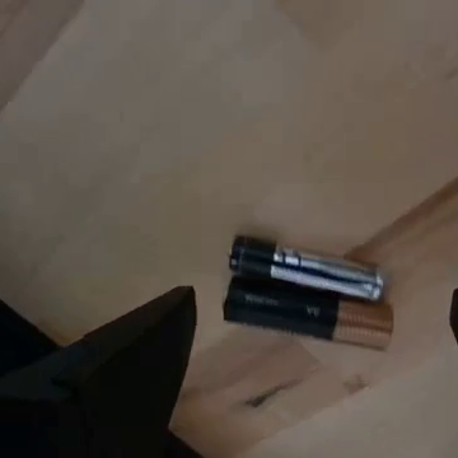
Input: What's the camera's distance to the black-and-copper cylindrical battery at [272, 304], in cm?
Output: About 12 cm.
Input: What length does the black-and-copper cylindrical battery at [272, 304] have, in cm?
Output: About 5 cm.
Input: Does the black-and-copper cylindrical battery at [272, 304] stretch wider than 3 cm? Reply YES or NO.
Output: NO.
